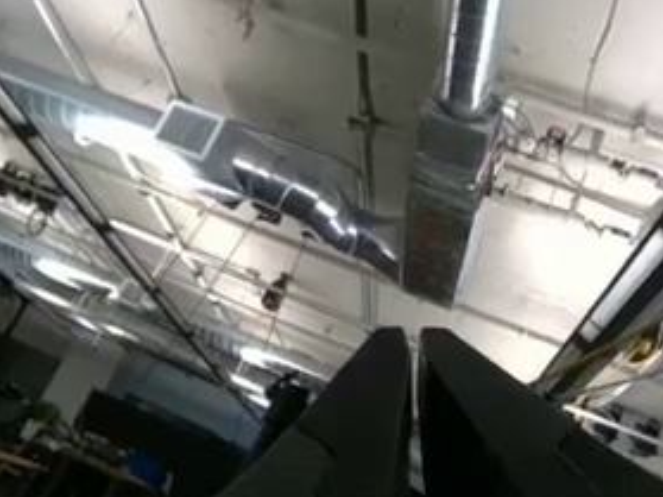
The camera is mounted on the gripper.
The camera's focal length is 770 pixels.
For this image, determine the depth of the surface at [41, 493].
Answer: 4.92 m
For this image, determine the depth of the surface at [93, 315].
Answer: 5.46 m
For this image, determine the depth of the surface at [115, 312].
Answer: 5.49 m
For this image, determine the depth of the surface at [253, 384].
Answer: 5.50 m
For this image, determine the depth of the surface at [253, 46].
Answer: 3.16 m
